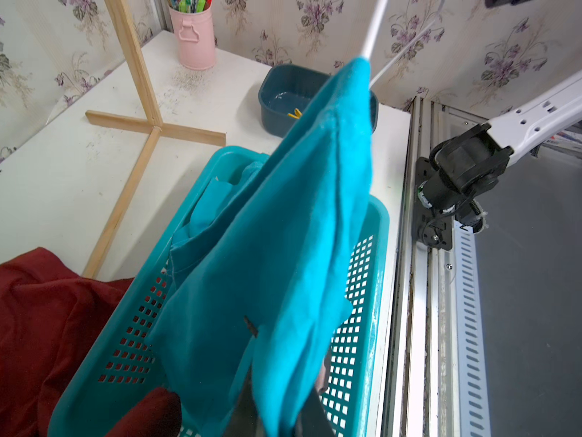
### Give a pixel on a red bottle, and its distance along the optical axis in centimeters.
I can't tell, because I don't see any red bottle.

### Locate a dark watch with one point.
I'd need a view that shows the dark watch, and this one doesn't.

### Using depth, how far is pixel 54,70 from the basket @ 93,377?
Around 57.1 cm, point to point.

